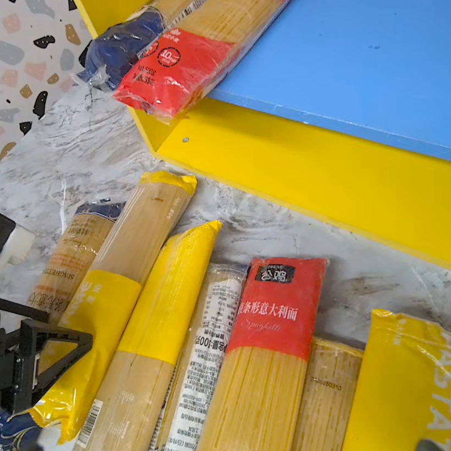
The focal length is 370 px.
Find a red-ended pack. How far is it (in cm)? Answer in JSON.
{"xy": [191, 58], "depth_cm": 33.5}
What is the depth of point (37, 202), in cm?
55.5
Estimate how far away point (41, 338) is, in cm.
30.7
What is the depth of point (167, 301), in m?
0.371
